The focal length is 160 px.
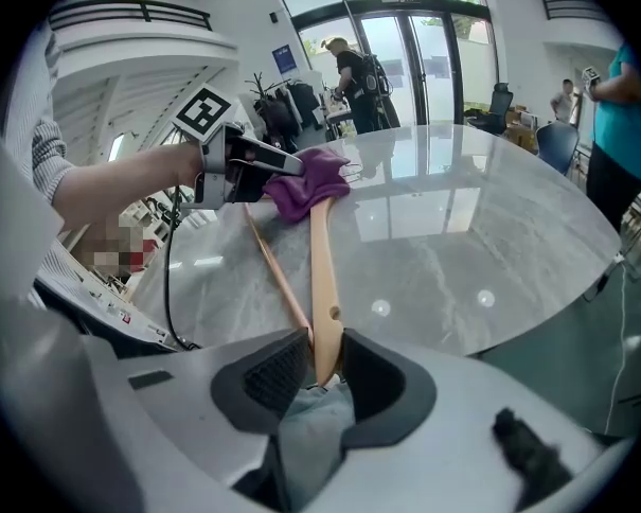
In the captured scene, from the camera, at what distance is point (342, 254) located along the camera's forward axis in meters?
0.167

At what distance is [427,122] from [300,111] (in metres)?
2.390

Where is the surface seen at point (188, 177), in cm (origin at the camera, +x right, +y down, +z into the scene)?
(-17.7, -10.3, 16.5)

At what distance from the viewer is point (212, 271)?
0.228 m

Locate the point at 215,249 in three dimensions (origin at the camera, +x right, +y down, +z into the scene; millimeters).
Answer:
(-194, -12, 268)

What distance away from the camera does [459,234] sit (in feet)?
0.441

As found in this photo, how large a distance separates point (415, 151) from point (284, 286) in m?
0.397

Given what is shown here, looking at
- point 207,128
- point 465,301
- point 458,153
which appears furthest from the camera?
point 458,153

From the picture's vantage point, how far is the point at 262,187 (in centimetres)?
24.0

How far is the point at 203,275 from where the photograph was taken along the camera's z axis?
23.1 cm

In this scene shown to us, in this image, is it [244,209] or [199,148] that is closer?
[199,148]

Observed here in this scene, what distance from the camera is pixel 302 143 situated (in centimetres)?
267.0

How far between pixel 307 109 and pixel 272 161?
2.904 metres

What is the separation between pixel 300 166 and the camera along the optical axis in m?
0.223

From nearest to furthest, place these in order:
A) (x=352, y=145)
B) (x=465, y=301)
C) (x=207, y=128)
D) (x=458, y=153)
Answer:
(x=465, y=301) → (x=207, y=128) → (x=458, y=153) → (x=352, y=145)

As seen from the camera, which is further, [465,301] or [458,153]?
[458,153]

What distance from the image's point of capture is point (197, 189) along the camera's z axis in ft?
0.575

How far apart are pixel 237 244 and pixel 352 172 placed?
0.256 metres

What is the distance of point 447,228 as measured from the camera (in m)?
0.144

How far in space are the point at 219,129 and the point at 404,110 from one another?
362.5cm

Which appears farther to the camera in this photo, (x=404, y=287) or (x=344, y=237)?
(x=344, y=237)

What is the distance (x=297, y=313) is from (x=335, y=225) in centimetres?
11.8

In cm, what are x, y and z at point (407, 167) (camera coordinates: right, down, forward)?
(16.0, -16.3, 25.0)
